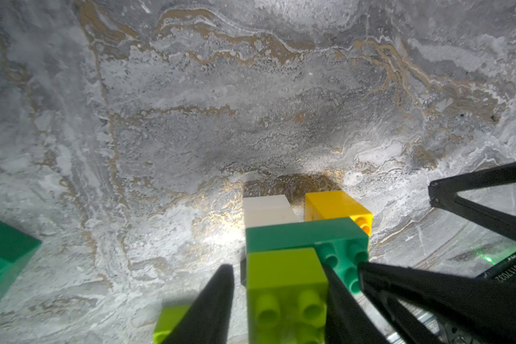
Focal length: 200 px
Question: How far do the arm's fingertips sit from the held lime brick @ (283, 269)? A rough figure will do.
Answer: 1 in, roughly.

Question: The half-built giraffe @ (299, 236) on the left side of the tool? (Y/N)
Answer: N

